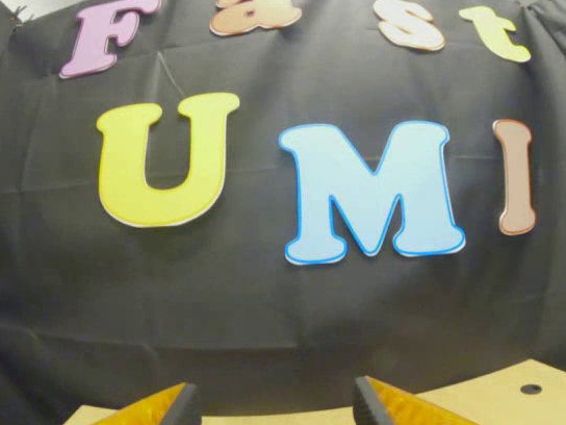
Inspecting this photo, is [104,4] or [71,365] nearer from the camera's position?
[71,365]

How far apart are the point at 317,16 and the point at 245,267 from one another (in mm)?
810

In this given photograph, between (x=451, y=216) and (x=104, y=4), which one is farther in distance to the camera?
(x=104, y=4)

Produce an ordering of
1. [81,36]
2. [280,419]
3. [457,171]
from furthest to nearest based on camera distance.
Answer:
[81,36] → [457,171] → [280,419]

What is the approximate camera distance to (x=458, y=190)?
699 mm

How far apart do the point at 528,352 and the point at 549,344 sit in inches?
3.79

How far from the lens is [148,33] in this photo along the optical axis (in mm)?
804

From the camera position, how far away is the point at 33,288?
2.153 ft

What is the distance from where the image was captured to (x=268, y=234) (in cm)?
68.7

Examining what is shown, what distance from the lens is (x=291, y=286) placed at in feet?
2.190

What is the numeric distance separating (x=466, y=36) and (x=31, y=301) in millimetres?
1495

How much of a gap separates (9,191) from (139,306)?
544 mm

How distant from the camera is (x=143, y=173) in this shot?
0.720 meters

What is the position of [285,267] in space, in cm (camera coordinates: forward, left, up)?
(67.5, -0.6, -12.7)

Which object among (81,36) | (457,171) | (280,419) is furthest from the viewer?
(81,36)

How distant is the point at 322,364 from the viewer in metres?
0.643

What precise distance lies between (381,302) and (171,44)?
0.934m

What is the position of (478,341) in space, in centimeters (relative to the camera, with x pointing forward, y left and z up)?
(67.2, -49.4, -35.5)

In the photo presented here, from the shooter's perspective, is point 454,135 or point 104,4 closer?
point 454,135

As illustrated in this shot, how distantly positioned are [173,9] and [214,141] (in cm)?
57.8

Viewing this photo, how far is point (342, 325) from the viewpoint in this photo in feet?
2.146

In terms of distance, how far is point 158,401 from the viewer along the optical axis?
4.26 inches

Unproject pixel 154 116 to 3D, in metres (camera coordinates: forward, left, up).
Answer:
(0.745, 0.312, 0.273)
